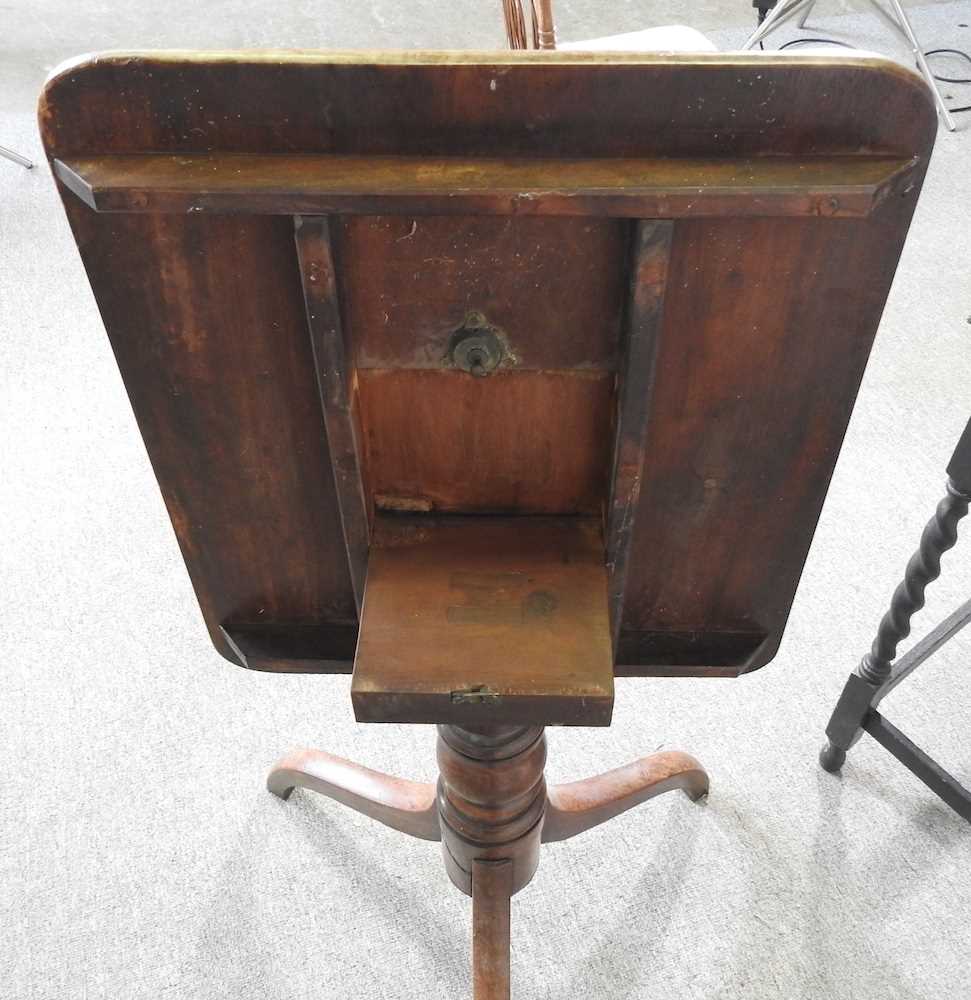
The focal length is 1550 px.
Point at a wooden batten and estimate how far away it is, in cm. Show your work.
Pixel: (486, 183)
Edge pixels: (60, 177), (906, 177)
Size in pixels = 906 - 60 = 846 px
Real size ≈ 65.0 cm
Depth = focal length · real size / size in pixels = 1550 · 65.0 / 846 = 119.1 cm
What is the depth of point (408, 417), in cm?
136.1
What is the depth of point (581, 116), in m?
1.192
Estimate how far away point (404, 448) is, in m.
1.388
